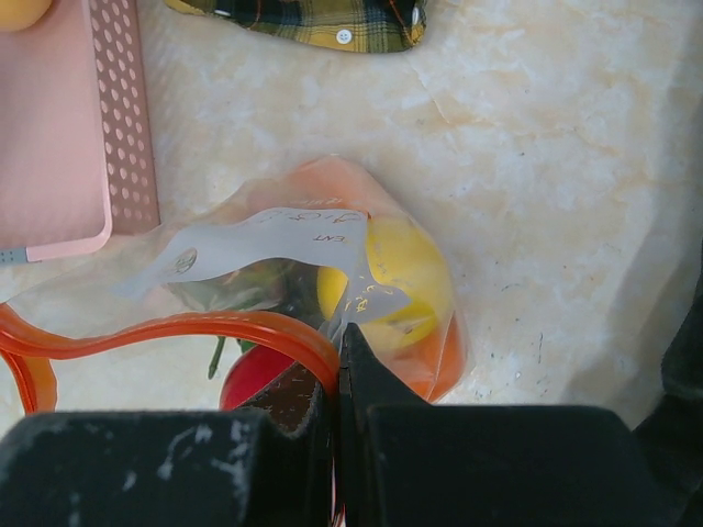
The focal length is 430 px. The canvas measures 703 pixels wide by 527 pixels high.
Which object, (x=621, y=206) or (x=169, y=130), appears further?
(x=169, y=130)

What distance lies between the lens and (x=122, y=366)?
375 mm

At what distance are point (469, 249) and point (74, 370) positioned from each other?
36.0cm

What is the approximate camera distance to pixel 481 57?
1.146 feet

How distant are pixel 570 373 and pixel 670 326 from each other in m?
0.087

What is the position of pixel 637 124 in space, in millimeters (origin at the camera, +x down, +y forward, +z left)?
(-114, 341, -229)

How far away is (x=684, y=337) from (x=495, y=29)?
0.885 feet

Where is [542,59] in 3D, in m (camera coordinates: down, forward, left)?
(-0.168, 0.346, -0.155)

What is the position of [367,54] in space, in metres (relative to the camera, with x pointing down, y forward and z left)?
(-0.177, 0.356, -0.013)

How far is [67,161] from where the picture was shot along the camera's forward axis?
0.376 metres

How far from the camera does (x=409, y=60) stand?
35.4 centimetres

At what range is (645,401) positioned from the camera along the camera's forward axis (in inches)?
13.50

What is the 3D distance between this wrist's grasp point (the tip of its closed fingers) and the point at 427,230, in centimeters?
22.2

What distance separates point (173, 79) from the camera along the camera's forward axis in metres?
0.369

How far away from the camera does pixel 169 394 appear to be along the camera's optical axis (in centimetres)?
37.2

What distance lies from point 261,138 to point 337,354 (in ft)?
0.969

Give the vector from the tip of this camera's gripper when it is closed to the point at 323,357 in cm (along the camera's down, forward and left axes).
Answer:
(0.2, -4.5, 0.3)

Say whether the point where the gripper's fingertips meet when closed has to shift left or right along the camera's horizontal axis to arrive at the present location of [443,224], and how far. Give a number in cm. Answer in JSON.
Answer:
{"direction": "right", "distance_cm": 7.9}

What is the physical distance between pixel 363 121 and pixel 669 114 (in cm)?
24.4

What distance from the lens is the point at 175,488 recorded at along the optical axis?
3.0cm

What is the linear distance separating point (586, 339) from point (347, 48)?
0.305 metres

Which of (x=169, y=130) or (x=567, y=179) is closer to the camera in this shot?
(x=567, y=179)

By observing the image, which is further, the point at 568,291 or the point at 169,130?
the point at 169,130

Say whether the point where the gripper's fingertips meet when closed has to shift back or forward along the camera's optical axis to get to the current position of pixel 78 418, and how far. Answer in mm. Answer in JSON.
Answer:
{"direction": "back", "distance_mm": 116}

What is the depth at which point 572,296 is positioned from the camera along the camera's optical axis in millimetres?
346
